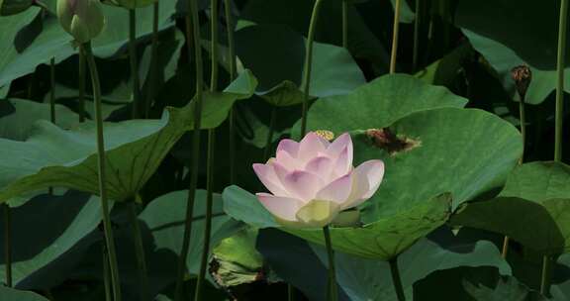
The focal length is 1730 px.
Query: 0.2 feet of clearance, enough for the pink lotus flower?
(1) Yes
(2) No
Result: (2)
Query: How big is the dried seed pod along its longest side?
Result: 0.2 feet
